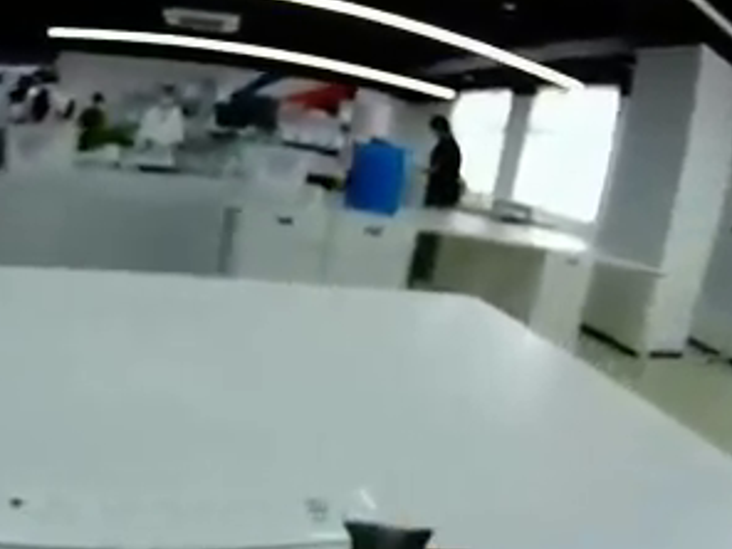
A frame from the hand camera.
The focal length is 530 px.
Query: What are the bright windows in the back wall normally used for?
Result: Letting in daylight
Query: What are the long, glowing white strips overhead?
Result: Ceiling lights
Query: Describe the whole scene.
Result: This is a blurry, tilted view of a large indoor room that looks like an office or workspace. A plain white surface fills the foreground, with white cabinets, a bright blue object and several people farther back. The ceiling is dark, and daylight comes in on the right side.
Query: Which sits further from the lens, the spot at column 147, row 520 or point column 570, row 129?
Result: Point column 570, row 129.
